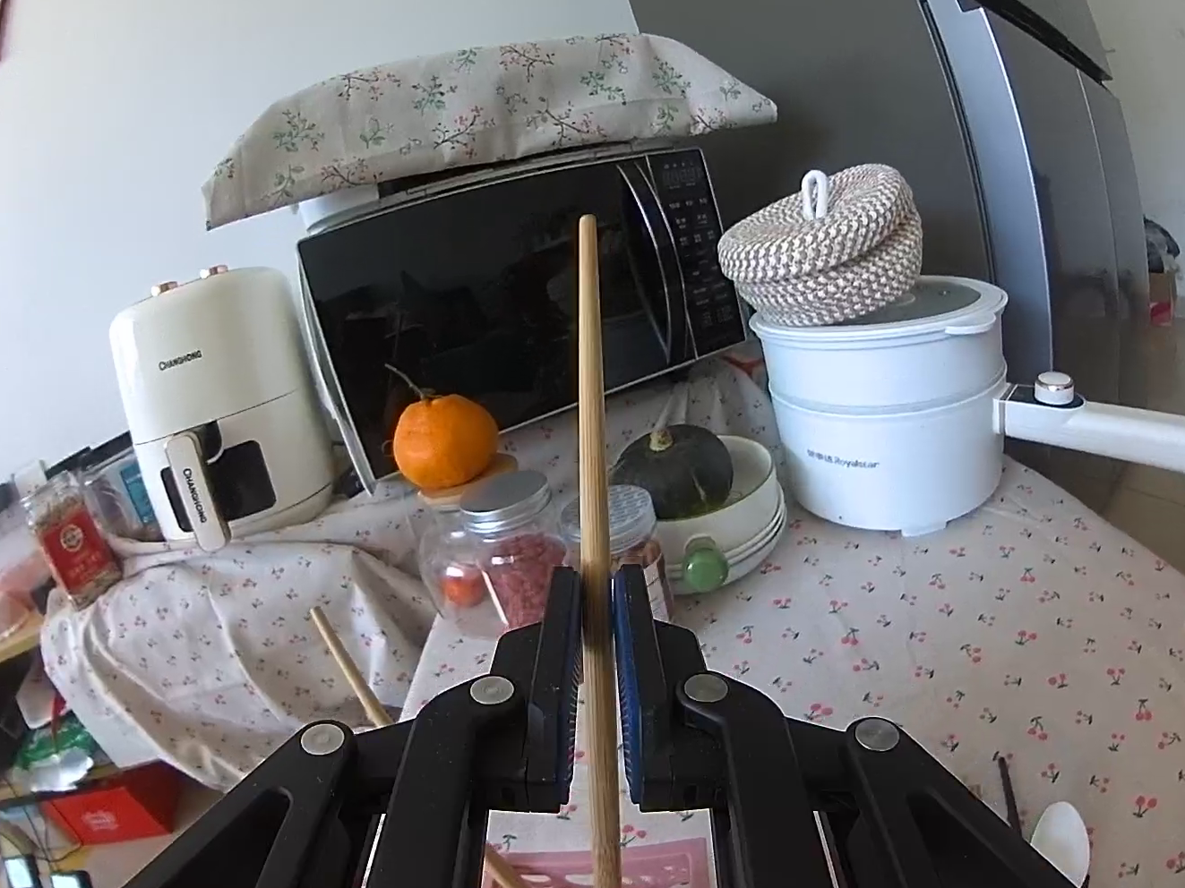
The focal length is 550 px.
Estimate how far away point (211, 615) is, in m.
0.44
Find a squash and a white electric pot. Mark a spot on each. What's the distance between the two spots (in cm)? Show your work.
Squash: at (443, 444), depth ≈ 39.4 cm
White electric pot: at (897, 407), depth ≈ 35.8 cm
Offset across the image ≈ 33.0 cm
Depth offset = 39.4 − 35.8 = 3.6 cm
Total distance = √(offset across the image² + depth offset²) = √(33.0² + 3.6²) = 33.2 cm
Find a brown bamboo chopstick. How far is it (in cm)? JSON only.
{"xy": [503, 872], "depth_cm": 14.0}
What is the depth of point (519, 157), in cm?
48.2
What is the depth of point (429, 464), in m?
0.40
